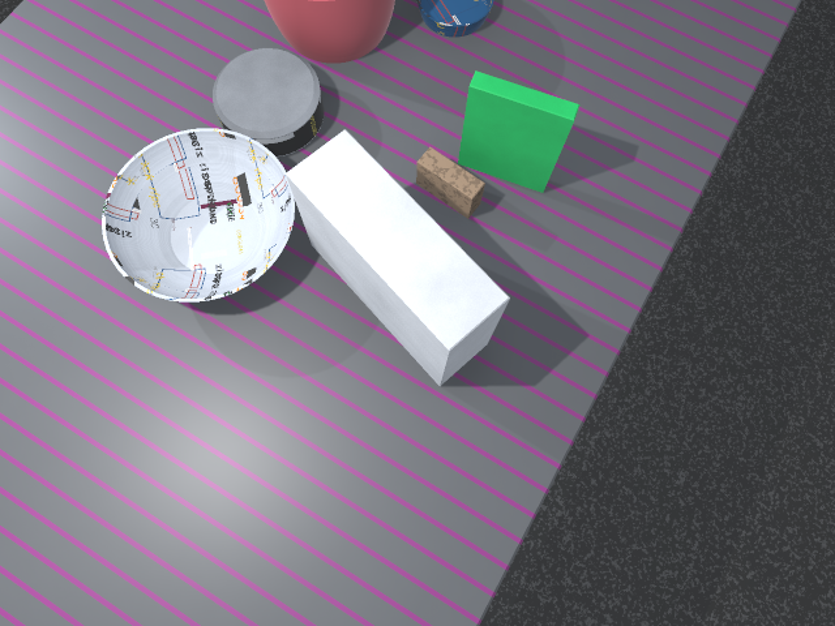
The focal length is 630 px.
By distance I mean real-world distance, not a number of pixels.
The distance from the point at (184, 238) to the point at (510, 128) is 0.261 m.
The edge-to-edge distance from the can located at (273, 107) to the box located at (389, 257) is 0.071 m.
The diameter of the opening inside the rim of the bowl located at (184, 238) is 0.133 m.
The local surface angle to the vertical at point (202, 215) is 90°.
